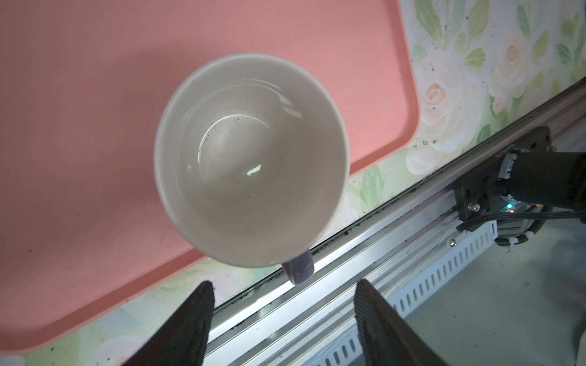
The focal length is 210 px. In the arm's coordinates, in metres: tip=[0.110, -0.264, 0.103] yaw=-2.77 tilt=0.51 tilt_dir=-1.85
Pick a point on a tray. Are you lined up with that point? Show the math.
Tray: at (80, 95)
Going straight down, the gripper lands at: (250, 231)
Offset right in the image ≈ -0.111 m
Offset up in the image ≈ 0.098 m
Image right, in the arm's axes = (cos(yaw), sin(yaw)) = (cos(-2.77), sin(-2.77)) = (-0.932, -0.363)
Image up, in the arm's axes = (-sin(yaw), cos(yaw)) = (0.363, -0.932)
Move = offset right × image right + offset up × image up = -0.111 × (-0.932, -0.363) + 0.098 × (0.363, -0.932) = (0.139, -0.051) m
New position = tip + move = (0.110, -0.264) + (0.139, -0.051) = (0.249, -0.315) m
Length of the move = √(0.139² + (-0.051)²) = 0.148 m
Lined up (within 0.02 m)? 0.148 ≥ 0.02, so no
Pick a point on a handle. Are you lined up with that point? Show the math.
Handle: at (299, 269)
Going straight down, the gripper lands at: (250, 231)
Offset right in the image ≈ 0.017 m
Offset up in the image ≈ -0.001 m
Image right, in the arm's axes = (cos(yaw), sin(yaw)) = (cos(-2.77), sin(-2.77)) = (-0.932, -0.363)
Image up, in the arm's axes = (-sin(yaw), cos(yaw)) = (0.363, -0.932)
Move = offset right × image right + offset up × image up = 0.017 × (-0.932, -0.363) + (-0.001) × (0.363, -0.932) = (-0.016, -0.005) m
New position = tip + move = (0.110, -0.264) + (-0.016, -0.005) = (0.094, -0.269) m
Length of the move = √((-0.016)² + (-0.005)²) = 0.017 m
Lined up (within 0.02 m)? 0.017 < 0.02, so yes
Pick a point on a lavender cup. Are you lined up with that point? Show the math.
Lavender cup: at (251, 159)
Going straight down, the gripper lands at: (250, 231)
Offset right in the image ≈ -0.001 m
Offset up in the image ≈ 0.059 m
Image right, in the arm's axes = (cos(yaw), sin(yaw)) = (cos(-2.77), sin(-2.77)) = (-0.932, -0.363)
Image up, in the arm's axes = (-sin(yaw), cos(yaw)) = (0.363, -0.932)
Move = offset right × image right + offset up × image up = -0.001 × (-0.932, -0.363) + 0.059 × (0.363, -0.932) = (0.022, -0.055) m
New position = tip + move = (0.110, -0.264) + (0.022, -0.055) = (0.132, -0.319) m
Length of the move = √(0.022² + (-0.055)²) = 0.059 m
Lined up (within 0.02 m)? 0.059 ≥ 0.02, so no
